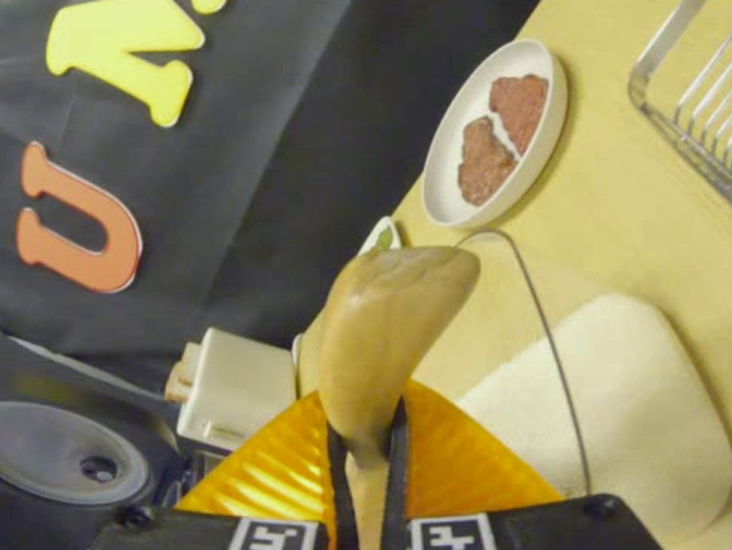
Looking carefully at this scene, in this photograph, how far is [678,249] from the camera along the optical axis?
23.7cm

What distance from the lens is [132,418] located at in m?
0.37

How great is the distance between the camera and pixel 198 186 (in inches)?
28.61

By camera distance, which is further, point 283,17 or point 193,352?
point 193,352

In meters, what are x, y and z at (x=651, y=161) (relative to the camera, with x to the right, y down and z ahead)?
(0.192, -0.077, 0.274)

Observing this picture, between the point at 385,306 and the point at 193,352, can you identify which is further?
the point at 193,352

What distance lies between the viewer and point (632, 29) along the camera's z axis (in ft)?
1.05

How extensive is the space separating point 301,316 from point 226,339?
8.27 inches

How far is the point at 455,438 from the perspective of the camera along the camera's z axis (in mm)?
111

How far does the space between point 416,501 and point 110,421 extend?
363 mm

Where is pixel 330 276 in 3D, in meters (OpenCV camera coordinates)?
(-0.061, 0.004, 0.832)

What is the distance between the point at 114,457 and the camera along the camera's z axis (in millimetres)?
383

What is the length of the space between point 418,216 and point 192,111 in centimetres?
37.6

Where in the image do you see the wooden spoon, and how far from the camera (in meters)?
(386, 334), 0.099 meters

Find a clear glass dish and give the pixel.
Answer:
(559, 364)

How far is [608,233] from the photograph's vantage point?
11.79 inches

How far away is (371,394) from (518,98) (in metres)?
0.44

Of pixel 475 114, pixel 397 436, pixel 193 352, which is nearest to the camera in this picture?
pixel 397 436

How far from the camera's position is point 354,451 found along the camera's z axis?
0.393 ft
